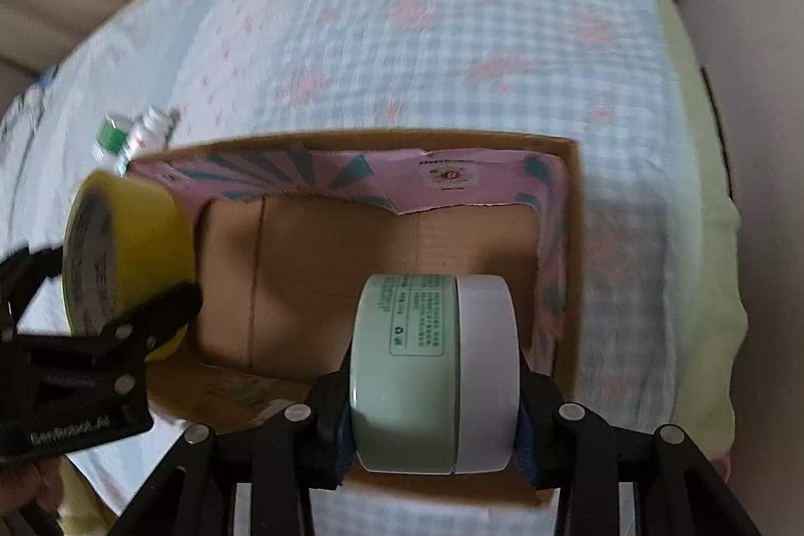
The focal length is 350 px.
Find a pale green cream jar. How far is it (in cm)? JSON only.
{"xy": [408, 376], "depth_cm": 8.7}
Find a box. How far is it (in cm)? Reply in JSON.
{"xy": [329, 257], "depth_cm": 24.8}
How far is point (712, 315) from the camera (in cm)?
20.8
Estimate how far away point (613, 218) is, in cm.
22.0
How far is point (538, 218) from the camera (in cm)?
22.2
